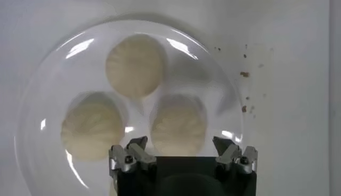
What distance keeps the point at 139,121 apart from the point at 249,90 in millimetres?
181

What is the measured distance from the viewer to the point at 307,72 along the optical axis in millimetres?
296

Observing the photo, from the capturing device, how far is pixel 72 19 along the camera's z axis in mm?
256

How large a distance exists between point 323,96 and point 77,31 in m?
0.413

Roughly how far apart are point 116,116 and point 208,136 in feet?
0.472

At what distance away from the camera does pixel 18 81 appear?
0.824 ft

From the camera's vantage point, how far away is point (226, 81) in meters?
0.256

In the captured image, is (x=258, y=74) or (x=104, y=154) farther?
(x=258, y=74)

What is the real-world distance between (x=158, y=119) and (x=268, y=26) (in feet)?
0.763

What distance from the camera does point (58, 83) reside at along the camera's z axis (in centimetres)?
24.1

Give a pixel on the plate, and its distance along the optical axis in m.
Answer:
(48,80), 0.236 m

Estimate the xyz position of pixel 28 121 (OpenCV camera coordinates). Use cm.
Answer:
(-19.3, 2.8, 23.5)

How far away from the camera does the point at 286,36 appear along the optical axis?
0.290m

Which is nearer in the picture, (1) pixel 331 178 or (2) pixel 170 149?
(2) pixel 170 149

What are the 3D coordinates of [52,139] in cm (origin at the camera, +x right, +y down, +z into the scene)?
(-16.9, 5.5, 24.7)

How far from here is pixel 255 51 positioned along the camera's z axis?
0.284 metres

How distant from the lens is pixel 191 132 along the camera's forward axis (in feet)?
0.873

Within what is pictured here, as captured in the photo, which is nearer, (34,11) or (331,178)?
(34,11)
